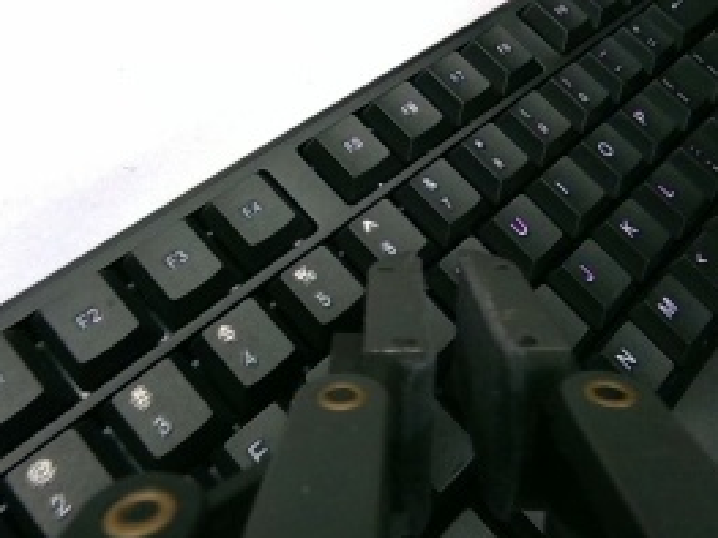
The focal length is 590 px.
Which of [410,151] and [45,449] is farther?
[410,151]

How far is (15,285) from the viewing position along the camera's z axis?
0.445 feet

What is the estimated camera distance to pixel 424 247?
0.130 metres

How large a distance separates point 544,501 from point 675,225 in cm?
9.8

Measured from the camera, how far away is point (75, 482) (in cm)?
10.1

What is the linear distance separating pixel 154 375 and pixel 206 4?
4.88 inches

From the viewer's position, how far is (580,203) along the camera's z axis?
143 millimetres

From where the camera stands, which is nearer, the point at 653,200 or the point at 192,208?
the point at 192,208

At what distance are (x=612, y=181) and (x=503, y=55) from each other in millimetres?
45

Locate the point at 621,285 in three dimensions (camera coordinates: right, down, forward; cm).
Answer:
(6.1, 0.4, 13.5)

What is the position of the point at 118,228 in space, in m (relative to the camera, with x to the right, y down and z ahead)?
(-0.058, -0.010, 0.146)

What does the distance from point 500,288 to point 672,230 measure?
3.26 inches

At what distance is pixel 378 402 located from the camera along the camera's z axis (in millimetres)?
68

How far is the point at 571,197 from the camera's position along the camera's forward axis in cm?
14.3

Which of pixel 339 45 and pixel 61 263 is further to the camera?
pixel 339 45

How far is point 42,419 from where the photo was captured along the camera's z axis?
106mm

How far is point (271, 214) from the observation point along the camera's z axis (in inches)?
4.99

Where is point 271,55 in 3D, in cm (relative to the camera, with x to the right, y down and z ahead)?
(-2.6, -6.4, 17.7)

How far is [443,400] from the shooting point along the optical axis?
0.101 m

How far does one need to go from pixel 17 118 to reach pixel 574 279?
144 mm

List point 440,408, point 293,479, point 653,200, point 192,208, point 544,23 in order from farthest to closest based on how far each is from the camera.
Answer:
point 544,23 → point 653,200 → point 192,208 → point 440,408 → point 293,479

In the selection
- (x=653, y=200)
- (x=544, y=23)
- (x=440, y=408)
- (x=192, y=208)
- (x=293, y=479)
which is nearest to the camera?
(x=293, y=479)

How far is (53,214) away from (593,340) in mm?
130
